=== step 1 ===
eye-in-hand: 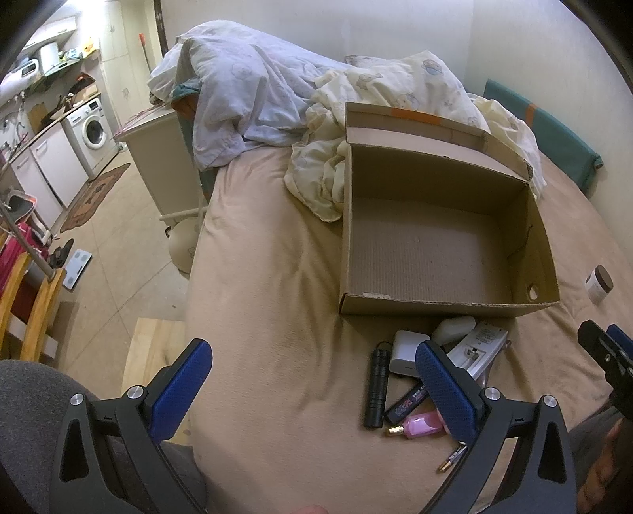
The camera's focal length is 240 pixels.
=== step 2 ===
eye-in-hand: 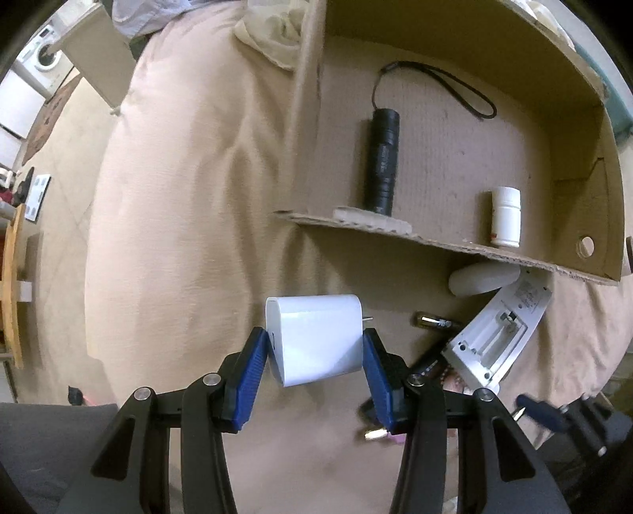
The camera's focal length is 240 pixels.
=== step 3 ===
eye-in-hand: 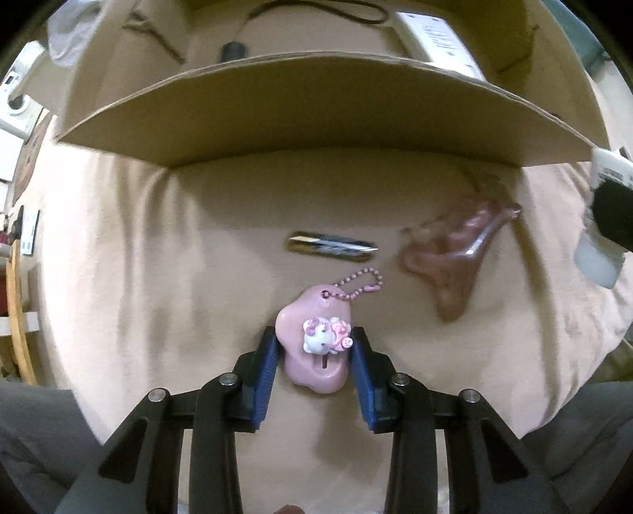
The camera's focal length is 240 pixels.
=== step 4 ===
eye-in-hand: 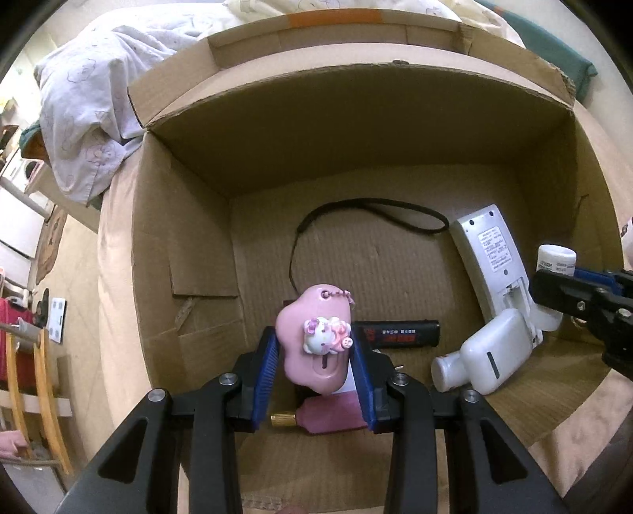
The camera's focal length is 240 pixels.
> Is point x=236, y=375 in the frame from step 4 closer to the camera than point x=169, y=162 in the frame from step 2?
yes
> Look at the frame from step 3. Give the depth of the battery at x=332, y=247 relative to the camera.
about 12.4 centimetres
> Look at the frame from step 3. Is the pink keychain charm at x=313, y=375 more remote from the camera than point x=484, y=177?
no
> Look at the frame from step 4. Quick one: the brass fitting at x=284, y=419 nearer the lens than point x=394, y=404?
no
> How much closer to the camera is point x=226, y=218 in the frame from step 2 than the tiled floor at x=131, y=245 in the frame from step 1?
86.7 centimetres
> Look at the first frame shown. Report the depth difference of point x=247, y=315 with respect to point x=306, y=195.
about -9.2 centimetres
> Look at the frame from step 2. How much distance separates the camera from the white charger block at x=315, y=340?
about 10.0 centimetres
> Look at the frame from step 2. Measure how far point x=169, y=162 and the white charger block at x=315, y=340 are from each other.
about 16.5 centimetres
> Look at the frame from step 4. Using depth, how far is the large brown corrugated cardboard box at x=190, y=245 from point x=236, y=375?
about 7.6 centimetres
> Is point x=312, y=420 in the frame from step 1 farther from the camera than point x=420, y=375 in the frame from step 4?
yes
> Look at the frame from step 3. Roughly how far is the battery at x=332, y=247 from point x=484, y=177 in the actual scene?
about 11.8 centimetres
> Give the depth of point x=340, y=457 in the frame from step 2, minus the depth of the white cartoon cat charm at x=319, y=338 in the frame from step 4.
3.1 centimetres
